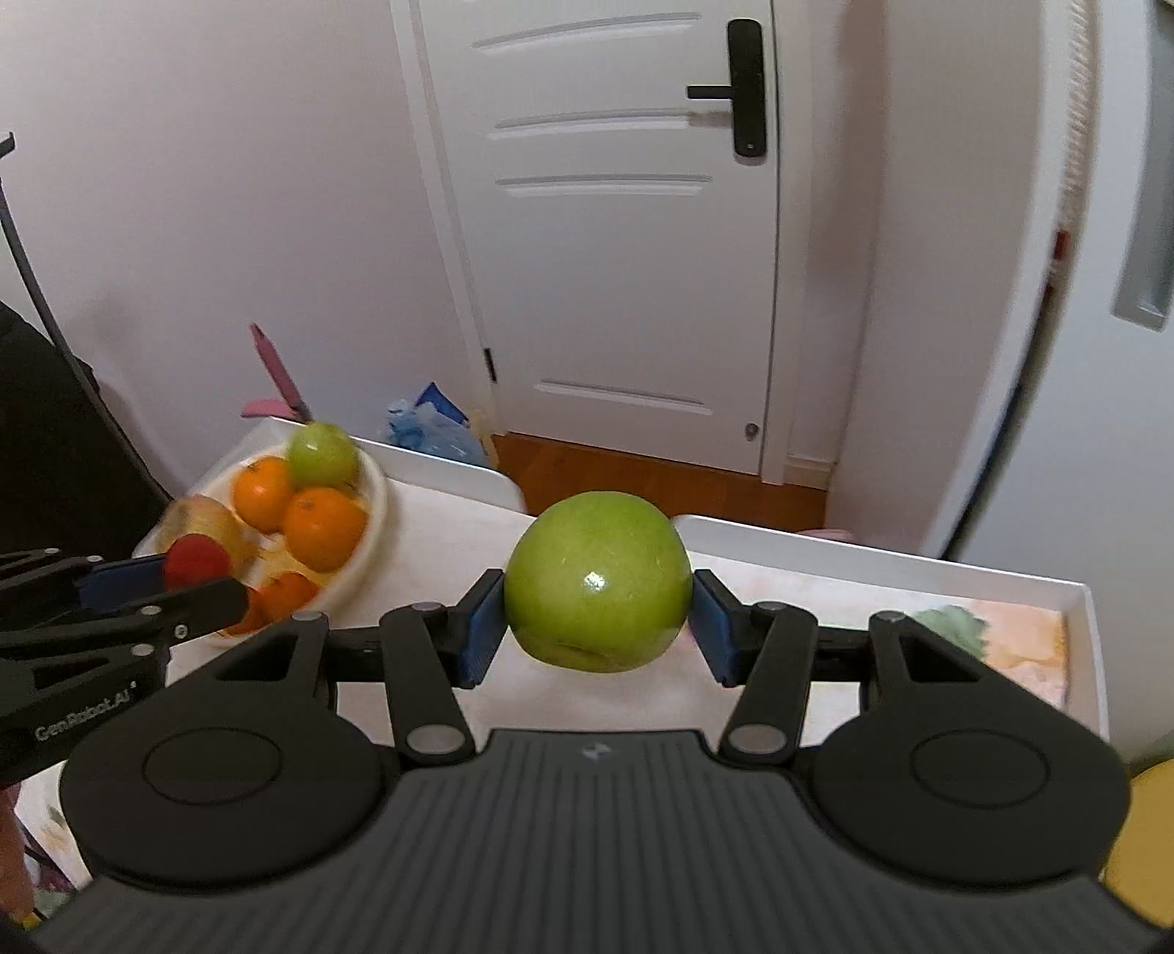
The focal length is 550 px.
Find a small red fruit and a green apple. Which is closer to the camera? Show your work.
Small red fruit: pixel (193, 561), depth: about 15.4 cm
Green apple: pixel (596, 577), depth: about 11.0 cm
Comparison: 11.0 < 15.4
Closer to the camera: green apple
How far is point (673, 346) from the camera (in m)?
1.224
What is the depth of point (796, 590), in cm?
29.1
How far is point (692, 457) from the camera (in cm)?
143.0
